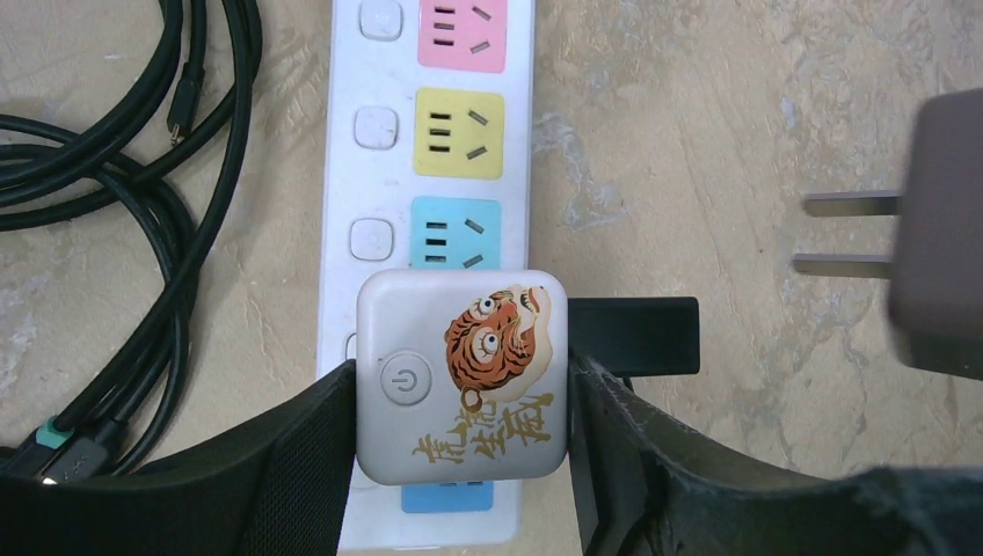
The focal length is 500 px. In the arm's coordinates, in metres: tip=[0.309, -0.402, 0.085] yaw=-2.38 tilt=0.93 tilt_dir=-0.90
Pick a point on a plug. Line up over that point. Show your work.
Plug: at (186, 99)
Where the gripper would land: (472, 364)
Gap right in the picture ≈ -0.108 m
Gap up in the picture ≈ 0.098 m
Picture right, in the arm's axes = (cos(yaw), sin(yaw)) = (cos(-2.38), sin(-2.38)) = (-0.724, -0.690)
Picture up, in the arm's axes = (-sin(yaw), cos(yaw)) = (0.690, -0.724)
Move = gap right * picture right + gap up * picture up = -0.108 * (-0.724, -0.690) + 0.098 * (0.690, -0.724) = (0.146, 0.004) m
Target = tip + move = (0.309, -0.402) + (0.146, 0.004) = (0.455, -0.398) m
Distance to move = sqrt(0.146^2 + 0.004^2) = 0.146 m
Lined up before the move (within 0.02 m)? 0.146 >= 0.02, so no
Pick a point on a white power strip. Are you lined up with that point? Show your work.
White power strip: at (431, 57)
Where the gripper would land: (472, 364)
Gap right in the picture ≈ -0.013 m
Gap up in the picture ≈ 0.112 m
Picture right, in the arm's axes = (cos(yaw), sin(yaw)) = (cos(-2.38), sin(-2.38)) = (-0.724, -0.690)
Picture up, in the arm's axes = (-sin(yaw), cos(yaw)) = (0.690, -0.724)
Move = gap right * picture right + gap up * picture up = -0.013 * (-0.724, -0.690) + 0.112 * (0.690, -0.724) = (0.087, -0.072) m
Target = tip + move = (0.309, -0.402) + (0.087, -0.072) = (0.396, -0.474) m
Distance to move = sqrt(0.087^2 + (-0.072)^2) = 0.113 m
Lined up (within 0.02 m)? 0.113 >= 0.02, so no
